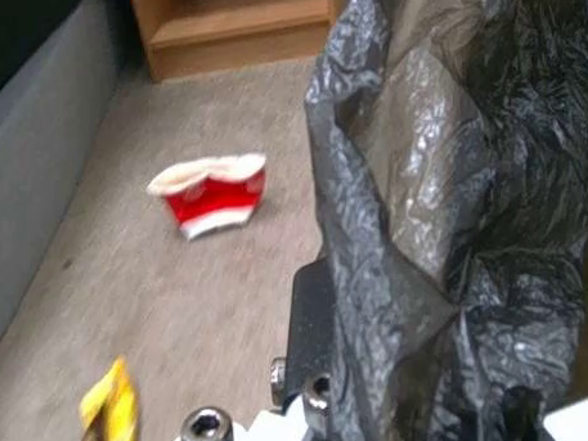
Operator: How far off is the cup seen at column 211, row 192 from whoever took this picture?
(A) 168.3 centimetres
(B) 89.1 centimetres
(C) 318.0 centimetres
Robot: B
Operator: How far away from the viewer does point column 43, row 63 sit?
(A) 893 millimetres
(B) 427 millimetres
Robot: A
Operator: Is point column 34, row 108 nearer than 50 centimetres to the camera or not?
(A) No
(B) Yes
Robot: A
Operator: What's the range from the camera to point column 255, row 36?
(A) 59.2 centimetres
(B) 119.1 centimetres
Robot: B
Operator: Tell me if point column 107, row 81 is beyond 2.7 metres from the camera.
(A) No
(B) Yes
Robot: A
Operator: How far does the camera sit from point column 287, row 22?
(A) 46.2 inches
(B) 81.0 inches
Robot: A
